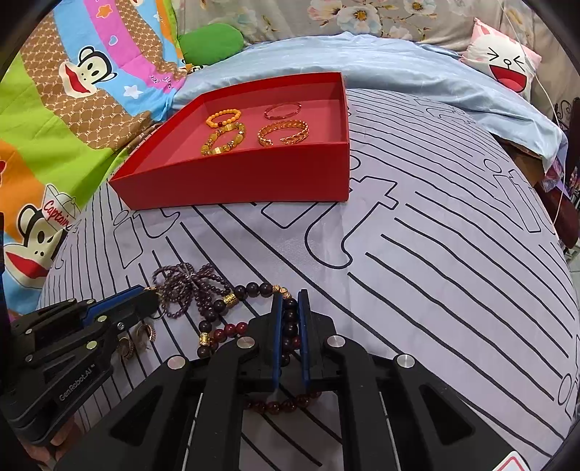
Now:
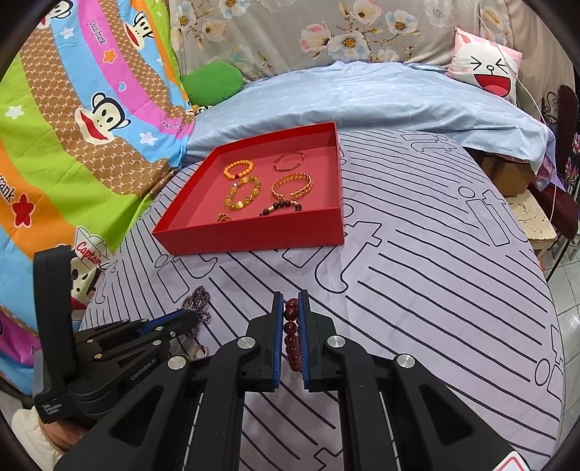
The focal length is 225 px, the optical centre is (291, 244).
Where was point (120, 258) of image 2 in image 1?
[83, 217]
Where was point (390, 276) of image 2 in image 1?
[411, 250]
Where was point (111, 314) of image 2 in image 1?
[65, 282]
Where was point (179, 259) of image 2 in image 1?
[139, 215]
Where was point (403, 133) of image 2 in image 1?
[417, 98]
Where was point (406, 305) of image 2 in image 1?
[434, 294]
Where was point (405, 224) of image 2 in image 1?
[426, 186]
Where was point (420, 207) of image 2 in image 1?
[443, 171]
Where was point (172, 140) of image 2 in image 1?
[158, 93]
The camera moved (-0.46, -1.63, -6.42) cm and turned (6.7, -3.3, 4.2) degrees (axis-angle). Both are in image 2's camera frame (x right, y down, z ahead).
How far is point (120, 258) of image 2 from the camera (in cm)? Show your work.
Same point in image 1: (83, 217)
Lens distortion: too large to triangulate
Depth ≈ 33.3 cm
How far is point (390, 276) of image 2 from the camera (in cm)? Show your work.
Same point in image 1: (411, 250)
Lens distortion: too large to triangulate
Depth ≈ 18.8 cm
